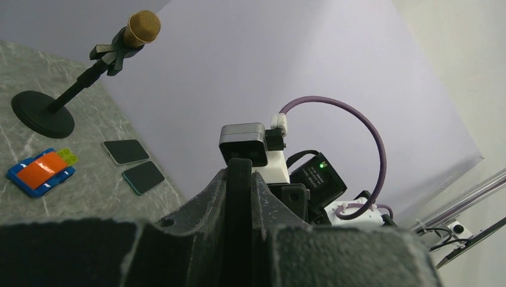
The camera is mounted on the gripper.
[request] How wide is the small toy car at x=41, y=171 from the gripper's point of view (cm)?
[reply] 5.3cm
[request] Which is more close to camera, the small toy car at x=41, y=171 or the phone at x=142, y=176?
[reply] the small toy car
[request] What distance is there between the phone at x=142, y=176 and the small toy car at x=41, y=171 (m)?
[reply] 0.294m
